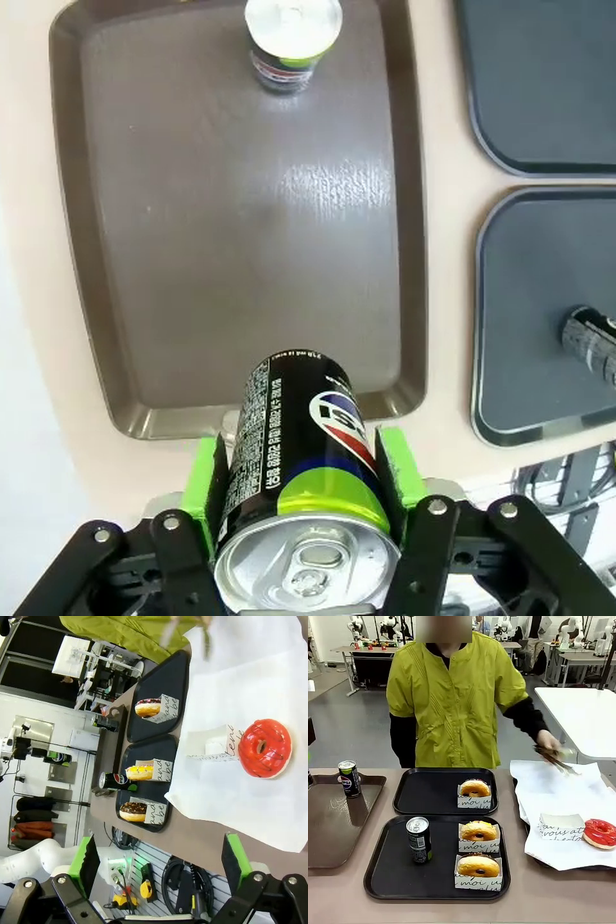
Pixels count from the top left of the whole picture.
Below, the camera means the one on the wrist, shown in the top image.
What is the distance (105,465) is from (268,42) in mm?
425

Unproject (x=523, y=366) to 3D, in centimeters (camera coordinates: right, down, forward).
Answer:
(21.4, 5.7, 42.7)

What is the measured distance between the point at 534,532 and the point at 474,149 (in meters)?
0.335

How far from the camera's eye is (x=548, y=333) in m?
0.418

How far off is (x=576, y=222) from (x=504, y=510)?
0.366 metres

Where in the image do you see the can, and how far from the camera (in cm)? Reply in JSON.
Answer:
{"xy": [315, 449], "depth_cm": 13.9}

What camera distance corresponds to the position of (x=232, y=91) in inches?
13.28

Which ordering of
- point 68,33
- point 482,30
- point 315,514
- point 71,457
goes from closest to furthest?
1. point 315,514
2. point 68,33
3. point 482,30
4. point 71,457

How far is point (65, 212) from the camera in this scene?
0.336m

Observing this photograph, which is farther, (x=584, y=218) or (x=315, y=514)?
(x=584, y=218)

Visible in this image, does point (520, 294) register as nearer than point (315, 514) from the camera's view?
No

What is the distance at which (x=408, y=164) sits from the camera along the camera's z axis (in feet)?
1.165

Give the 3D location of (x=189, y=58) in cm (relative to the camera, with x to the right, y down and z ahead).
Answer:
(-9.3, -19.9, 32.6)

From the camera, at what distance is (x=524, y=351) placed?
1.388ft

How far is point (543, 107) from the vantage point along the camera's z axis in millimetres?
352

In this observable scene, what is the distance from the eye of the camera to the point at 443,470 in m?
0.458

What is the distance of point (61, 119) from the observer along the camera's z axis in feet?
1.038

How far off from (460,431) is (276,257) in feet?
0.836
